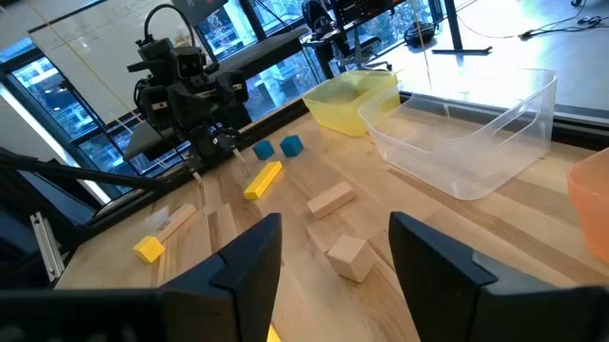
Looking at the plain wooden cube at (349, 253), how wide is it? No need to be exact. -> 41 mm.
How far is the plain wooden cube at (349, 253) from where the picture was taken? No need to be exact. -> 292 mm.
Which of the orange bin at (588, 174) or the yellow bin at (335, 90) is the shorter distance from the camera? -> The orange bin.
